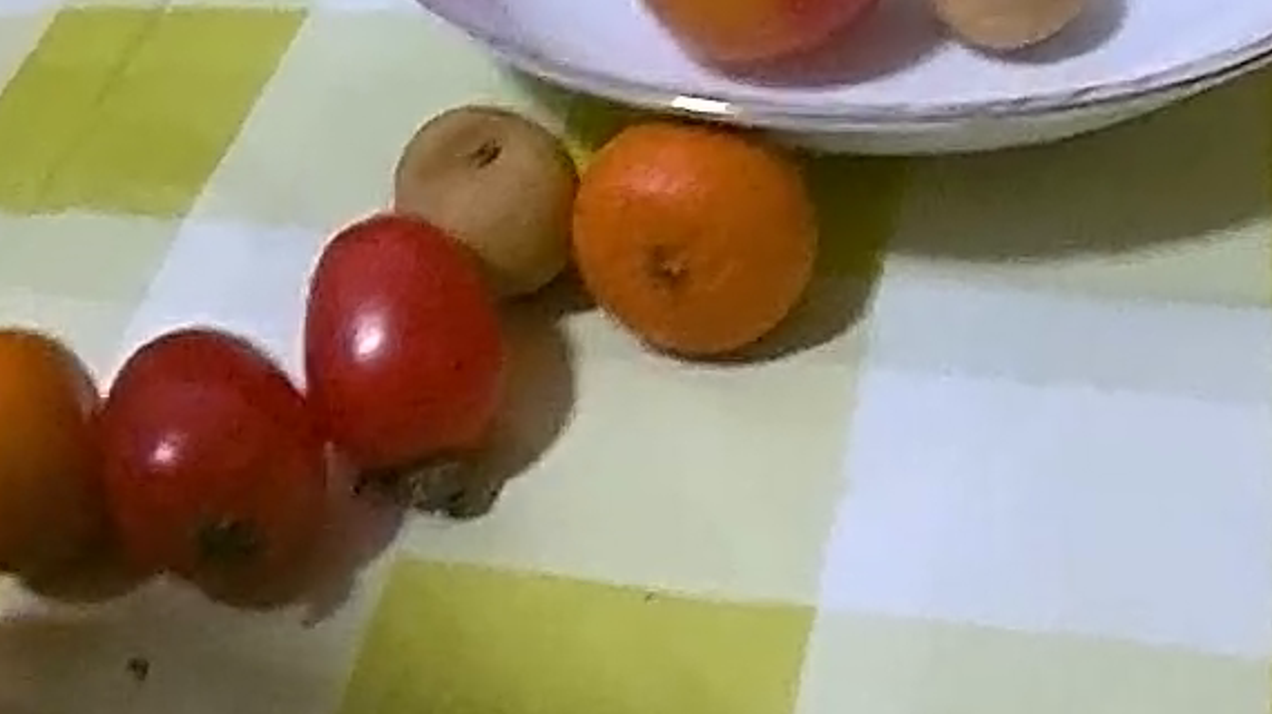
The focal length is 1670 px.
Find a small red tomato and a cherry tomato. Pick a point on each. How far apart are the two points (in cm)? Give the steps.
Small red tomato: at (215, 494), depth ≈ 20.3 cm
Cherry tomato: at (402, 324), depth ≈ 21.2 cm
Offset across the image ≈ 3.2 cm
Depth offset = 21.2 - 20.3 = 0.9 cm
Distance = √(offset across the image² + depth offset²) = √(3.2² + 0.9²) = 3.3 cm
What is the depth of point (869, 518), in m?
0.216
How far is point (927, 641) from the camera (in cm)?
20.5
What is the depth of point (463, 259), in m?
0.219
